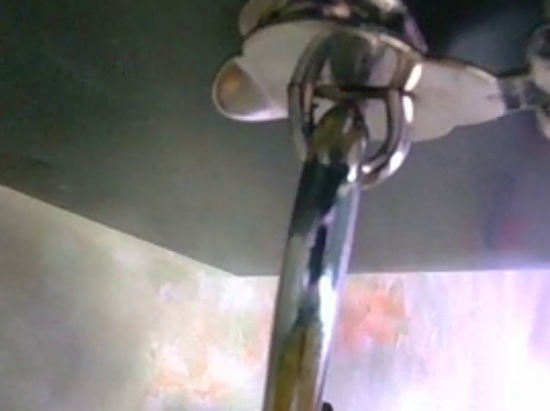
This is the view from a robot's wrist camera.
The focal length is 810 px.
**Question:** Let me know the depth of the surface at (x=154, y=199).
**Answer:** 4.4 inches

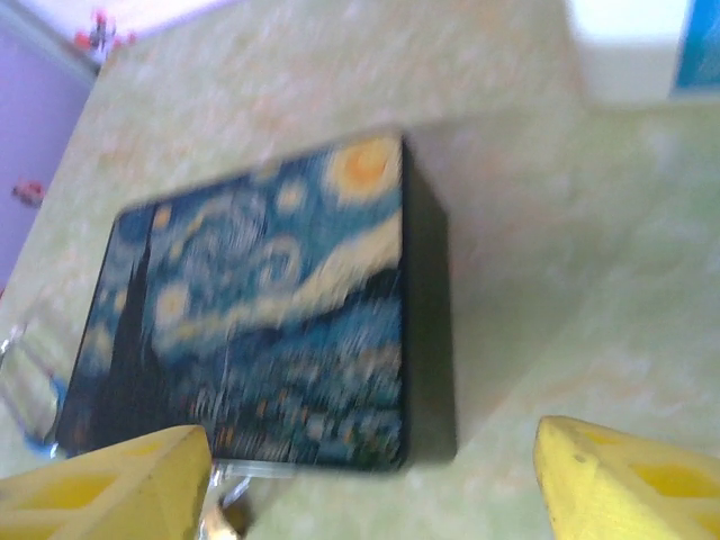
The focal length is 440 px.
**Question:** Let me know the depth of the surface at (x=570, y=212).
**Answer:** 10.5 inches

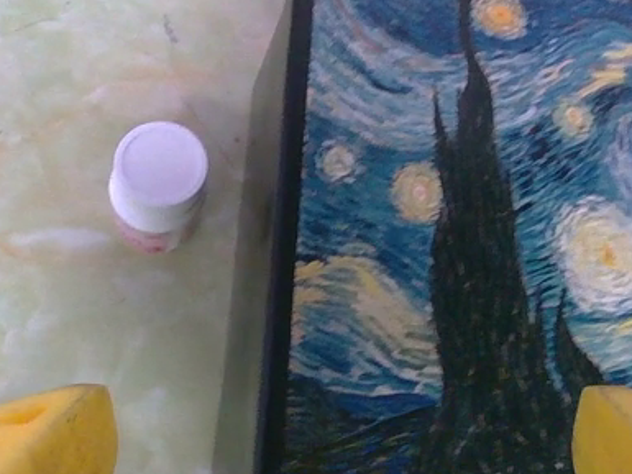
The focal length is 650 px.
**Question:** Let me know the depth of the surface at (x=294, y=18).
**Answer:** 6.3 inches

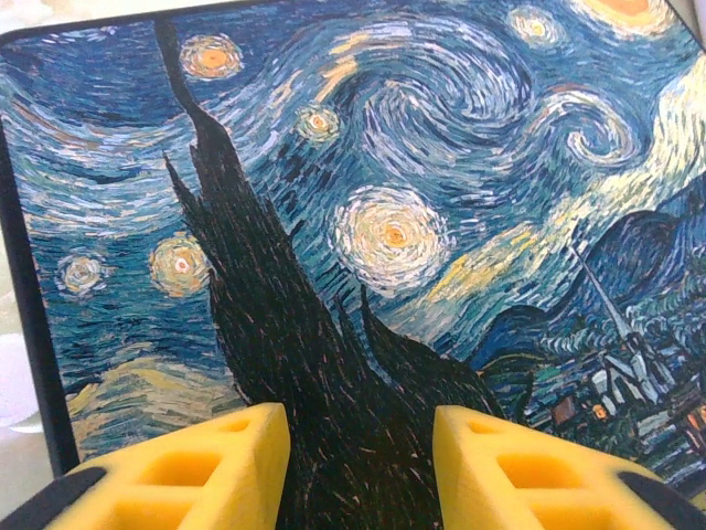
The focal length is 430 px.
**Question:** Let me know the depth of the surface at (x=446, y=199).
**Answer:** 5.0 inches

